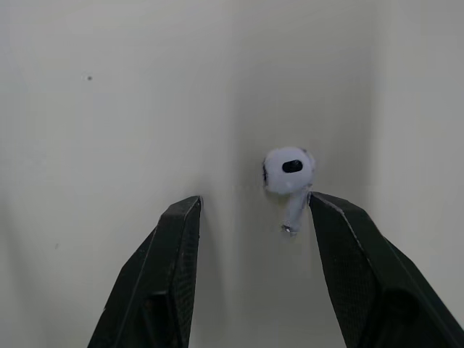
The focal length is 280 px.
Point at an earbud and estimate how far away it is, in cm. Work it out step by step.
Pixel: (288, 167)
Opposite edges: (264, 185), (308, 194)
Size in pixels = √((308 - 264)² + (194 - 185)²) = 45 px
True size ≈ 1.7 cm
Depth = focal length · true size / size in pixels = 280 · 1.7 / 45 = 10.6 cm
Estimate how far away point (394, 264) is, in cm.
6.2
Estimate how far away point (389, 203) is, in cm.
10.7
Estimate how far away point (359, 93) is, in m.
0.10
